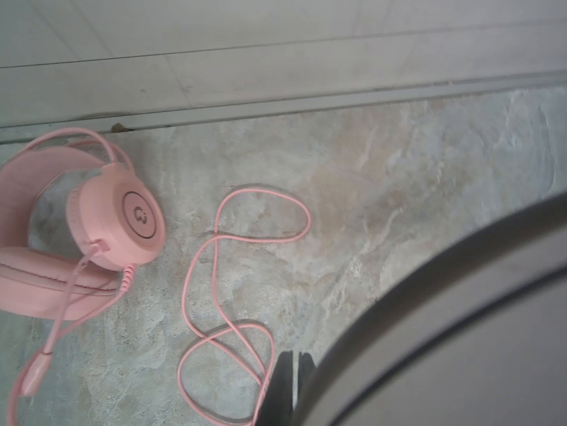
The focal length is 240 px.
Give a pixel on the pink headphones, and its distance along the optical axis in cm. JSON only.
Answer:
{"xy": [74, 236], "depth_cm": 23.4}

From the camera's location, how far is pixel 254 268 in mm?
315

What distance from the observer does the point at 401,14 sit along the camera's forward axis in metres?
0.297

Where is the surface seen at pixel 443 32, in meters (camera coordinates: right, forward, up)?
(0.216, 0.324, 0.225)

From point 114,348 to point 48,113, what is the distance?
0.331 metres

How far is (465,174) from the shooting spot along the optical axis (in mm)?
348

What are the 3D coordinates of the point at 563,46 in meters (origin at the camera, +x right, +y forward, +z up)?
(0.434, 0.366, 0.241)

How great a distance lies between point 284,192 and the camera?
339mm

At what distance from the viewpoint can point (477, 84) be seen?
388mm

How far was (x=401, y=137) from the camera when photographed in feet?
1.183

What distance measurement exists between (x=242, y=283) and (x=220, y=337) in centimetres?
6.5

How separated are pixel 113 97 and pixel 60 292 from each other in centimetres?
26.2

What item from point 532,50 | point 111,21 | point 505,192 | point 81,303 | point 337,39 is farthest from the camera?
point 532,50

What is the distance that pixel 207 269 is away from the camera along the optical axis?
315 mm

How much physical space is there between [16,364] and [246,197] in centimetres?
33.1

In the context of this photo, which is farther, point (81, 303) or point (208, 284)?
point (208, 284)

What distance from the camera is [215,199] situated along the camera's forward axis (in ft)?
1.104

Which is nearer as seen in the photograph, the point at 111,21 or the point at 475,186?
the point at 111,21
